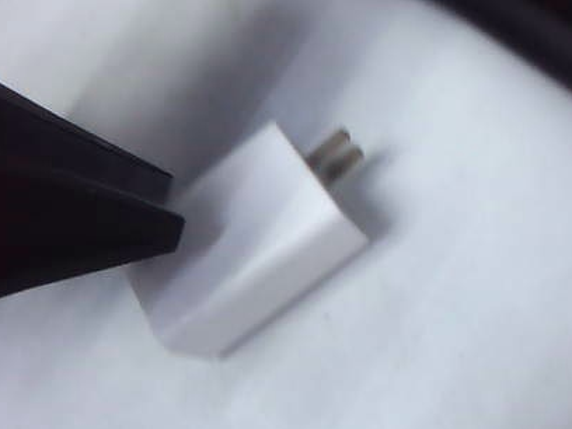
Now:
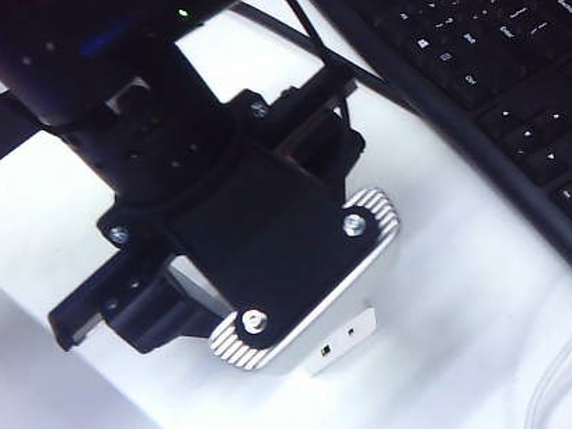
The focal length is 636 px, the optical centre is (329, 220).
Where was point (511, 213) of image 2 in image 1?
[554, 92]
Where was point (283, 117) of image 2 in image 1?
moved
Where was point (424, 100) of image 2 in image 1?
out of view
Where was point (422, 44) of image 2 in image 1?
out of view
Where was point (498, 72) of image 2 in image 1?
out of view
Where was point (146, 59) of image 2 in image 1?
moved
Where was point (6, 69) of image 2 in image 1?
moved
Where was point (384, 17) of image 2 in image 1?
out of view
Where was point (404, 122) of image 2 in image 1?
out of view
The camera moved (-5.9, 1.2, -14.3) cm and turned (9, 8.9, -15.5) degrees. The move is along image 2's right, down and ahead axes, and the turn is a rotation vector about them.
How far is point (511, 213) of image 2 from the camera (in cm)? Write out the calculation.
Same point in image 1: (554, 92)
Lens distortion: small
Without the rotation = (554, 92) rotated by (-9, -8.9, 15.5) degrees = (458, 244)
Parallax in x = 458 - 511 = -53 px
Pixels from centre = 458 - 329 = 129 px
Depth = (focal length * move right - pixels from centre * move ahead) / parallax = (636 * (-5.9) - 129 * (-14.3)) / (-53) = (-3752.4 - (-1844.7)) / (-53) = -1907.7 / (-53) = 36.0 cm
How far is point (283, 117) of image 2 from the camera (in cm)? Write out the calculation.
Same point in image 1: it moved, so can't triangulate
Estimated depth ~ 27.3 cm
